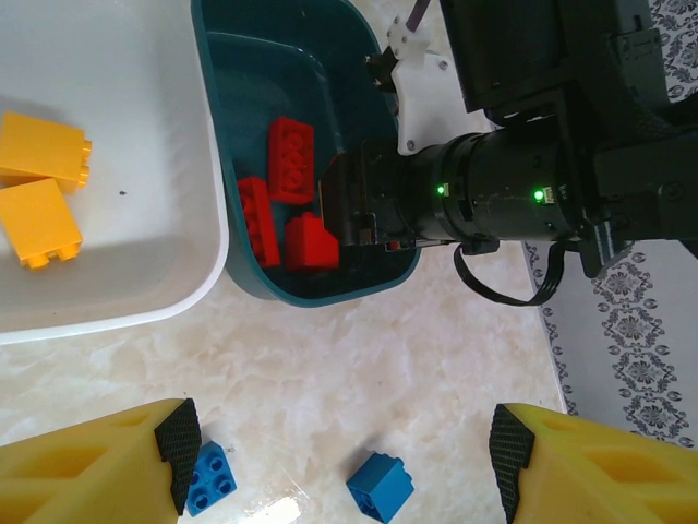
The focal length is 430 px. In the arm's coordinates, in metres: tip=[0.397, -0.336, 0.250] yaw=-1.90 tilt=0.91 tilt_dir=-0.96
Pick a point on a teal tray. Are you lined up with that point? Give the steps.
Teal tray: at (251, 55)
Going straight down, the gripper lands at: (125, 386)
Gap right in the image ~ 0.064 m
Gap up in the image ~ 0.270 m
Image right, in the arm's axes = (cos(yaw), sin(yaw)) = (cos(-1.90), sin(-1.90)) = (-0.323, -0.946)
Image up, in the arm's axes = (-sin(yaw), cos(yaw)) = (0.946, -0.323)
Move = gap right * image right + gap up * image up = 0.064 * (-0.323, -0.946) + 0.270 * (0.946, -0.323) = (0.235, -0.148) m
Target = tip + move = (0.397, -0.336) + (0.235, -0.148) = (0.632, -0.484) m
Distance to move = sqrt(0.235**2 + (-0.148)**2) = 0.278 m
Lined up (within 0.02 m)? 0.278 >= 0.02, so no
